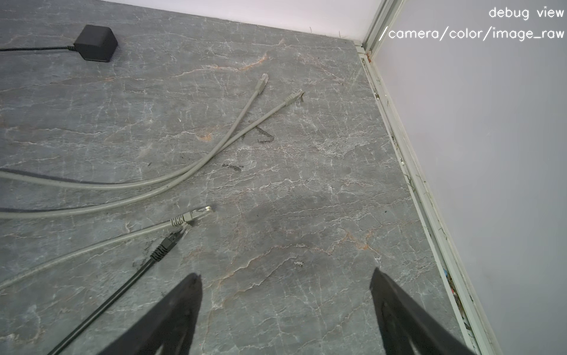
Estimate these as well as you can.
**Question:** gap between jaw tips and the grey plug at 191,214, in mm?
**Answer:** Approx. 167 mm

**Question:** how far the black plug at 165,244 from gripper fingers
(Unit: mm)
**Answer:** Approx. 168 mm

